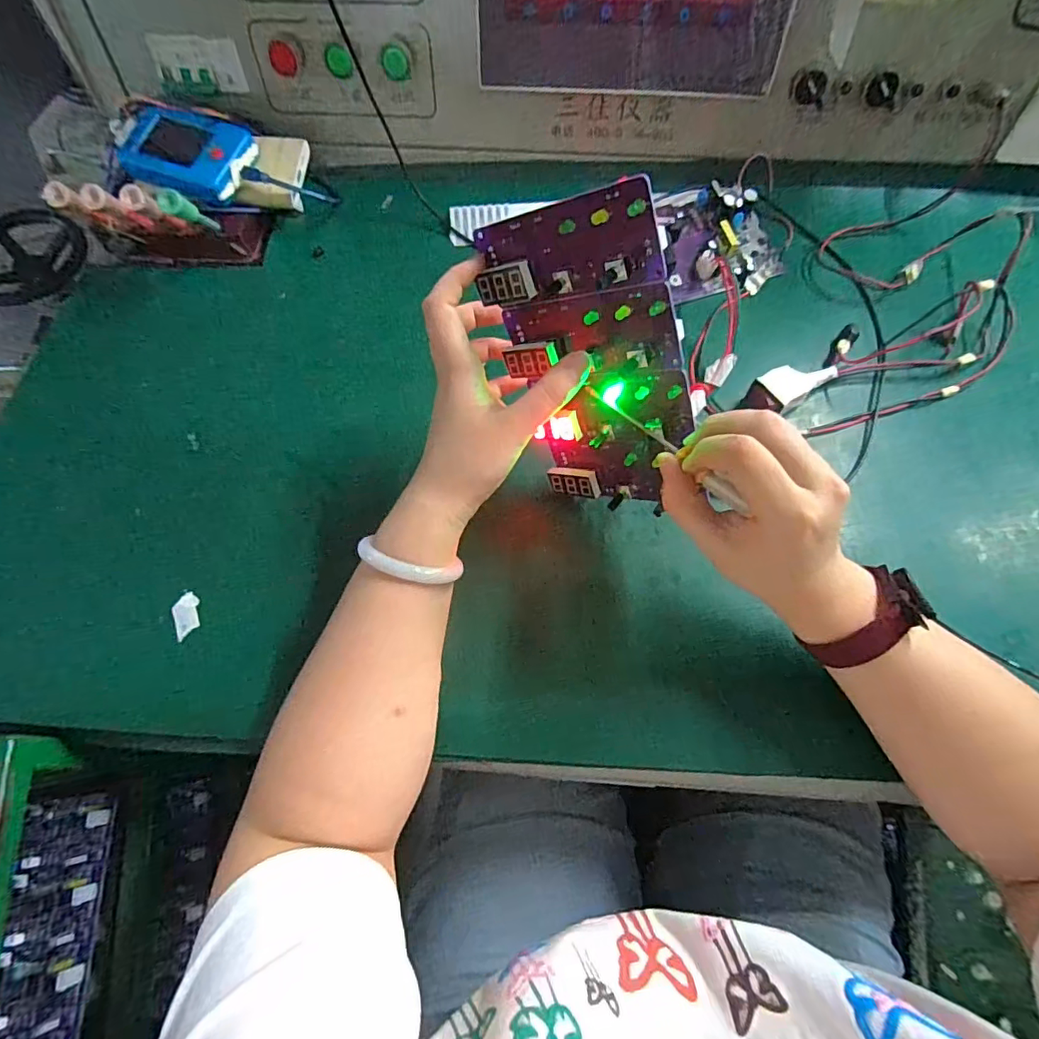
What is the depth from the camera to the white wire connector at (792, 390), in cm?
43.4
